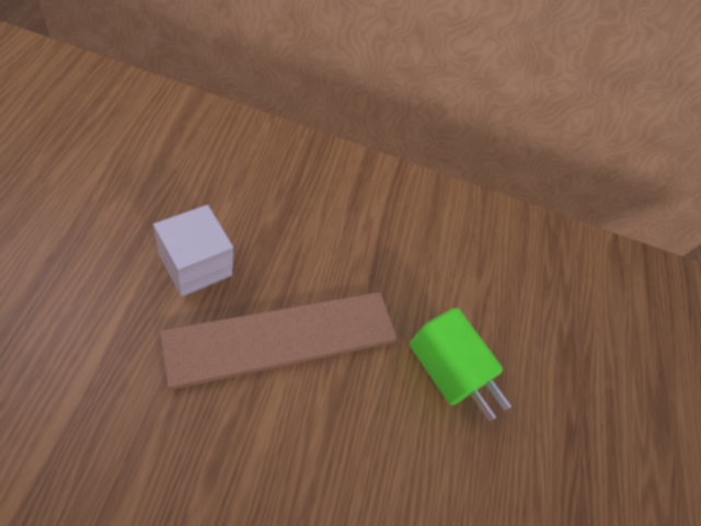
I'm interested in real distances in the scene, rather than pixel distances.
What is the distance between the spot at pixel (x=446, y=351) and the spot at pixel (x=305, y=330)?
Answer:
0.087 metres
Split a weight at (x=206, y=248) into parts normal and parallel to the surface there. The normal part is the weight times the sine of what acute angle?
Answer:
90 degrees
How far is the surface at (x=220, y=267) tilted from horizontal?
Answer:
90 degrees
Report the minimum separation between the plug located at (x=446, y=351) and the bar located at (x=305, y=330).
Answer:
0.009 metres
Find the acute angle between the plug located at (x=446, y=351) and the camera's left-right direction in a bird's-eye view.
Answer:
57 degrees
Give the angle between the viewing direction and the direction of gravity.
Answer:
33 degrees
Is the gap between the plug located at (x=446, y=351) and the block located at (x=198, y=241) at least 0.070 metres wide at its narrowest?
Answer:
Yes
